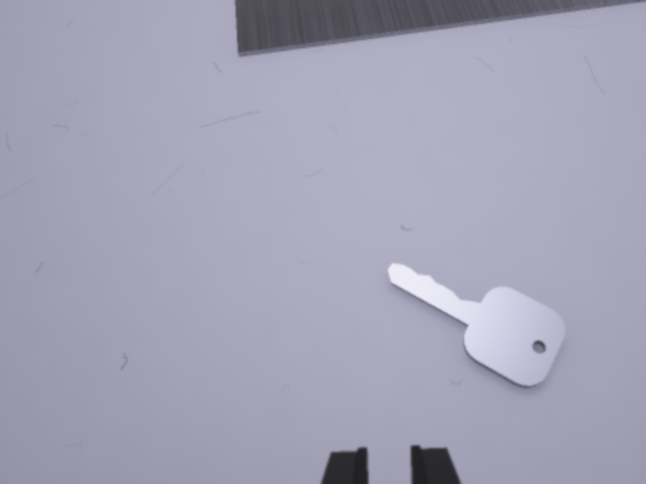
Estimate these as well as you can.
<question>What lateral offset do the fingertips have to make up to be aligned with the surface at (617, 373)? (Unit: millimetres) A rough figure will do. Format: JSON Use signs: + is left.</question>
<answer>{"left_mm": -67}</answer>
<question>Looking down the gripper's axis, how far ahead of the tips is the key? (Unit: millimetres) A rough figure will do. Format: JSON</question>
<answer>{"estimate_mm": 50}</answer>
<question>How far does the arm still need to advance before the fingertips are even with the surface at (617, 373)? (Unit: millimetres) A rough figure will do. Format: JSON</question>
<answer>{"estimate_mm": 44}</answer>
